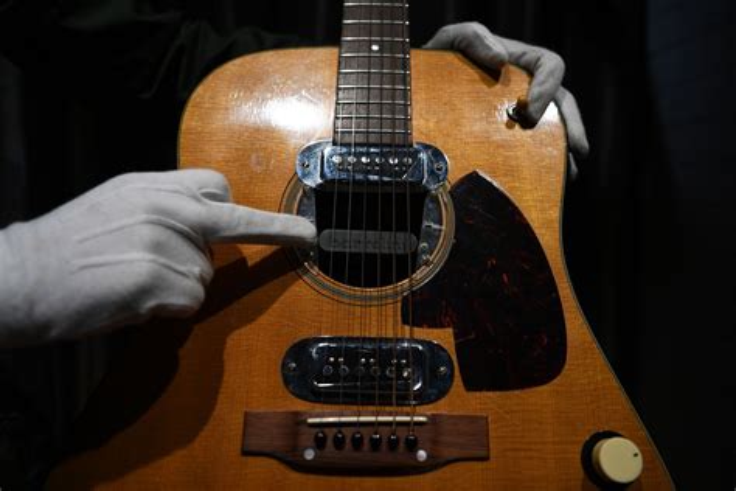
closer to camera: the white glove at (530, 62) or the tortoiseshell pickguard? Answer: the tortoiseshell pickguard
how far away is the chrome pickup cover at (367, 370) from the camera in this shot Answer: 16.8 inches
What's the distance to the soundhole from the camera position? Answer: 18.8 inches
